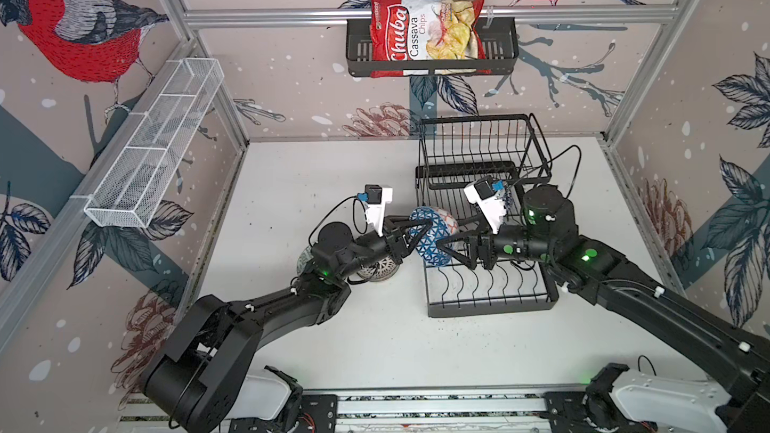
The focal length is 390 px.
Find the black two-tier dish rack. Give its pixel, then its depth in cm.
(455, 288), 91.5 cm
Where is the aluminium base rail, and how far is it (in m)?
(485, 405), 1.329 m
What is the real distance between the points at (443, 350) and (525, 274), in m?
0.26
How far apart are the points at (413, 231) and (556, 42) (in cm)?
65.4
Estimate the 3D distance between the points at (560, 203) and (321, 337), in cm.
59.2
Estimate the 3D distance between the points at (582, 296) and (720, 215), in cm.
50.9
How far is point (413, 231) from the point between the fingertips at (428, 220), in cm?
3.7
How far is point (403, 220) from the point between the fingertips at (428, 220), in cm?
4.9
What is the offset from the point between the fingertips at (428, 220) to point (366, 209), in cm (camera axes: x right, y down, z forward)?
-11.7, -2.8, -5.3
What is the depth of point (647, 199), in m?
1.10
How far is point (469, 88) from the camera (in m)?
1.16
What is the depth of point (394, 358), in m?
0.84
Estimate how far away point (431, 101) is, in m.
1.19
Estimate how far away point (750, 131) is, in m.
0.75
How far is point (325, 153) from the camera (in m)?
1.26
